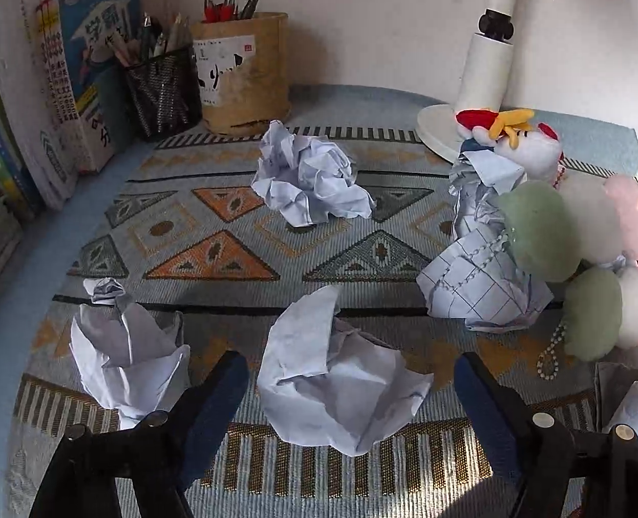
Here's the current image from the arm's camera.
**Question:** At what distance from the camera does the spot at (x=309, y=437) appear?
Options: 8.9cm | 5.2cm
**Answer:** 8.9cm

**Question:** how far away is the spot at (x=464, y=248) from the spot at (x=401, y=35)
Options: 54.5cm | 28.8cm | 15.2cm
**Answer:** 28.8cm

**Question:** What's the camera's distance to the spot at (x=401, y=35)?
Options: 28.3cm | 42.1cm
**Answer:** 28.3cm

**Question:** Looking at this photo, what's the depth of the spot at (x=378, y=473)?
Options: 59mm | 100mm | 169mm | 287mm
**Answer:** 100mm

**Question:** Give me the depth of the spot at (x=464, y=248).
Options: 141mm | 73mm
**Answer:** 141mm

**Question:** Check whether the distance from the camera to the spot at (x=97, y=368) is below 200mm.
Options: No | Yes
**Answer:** Yes

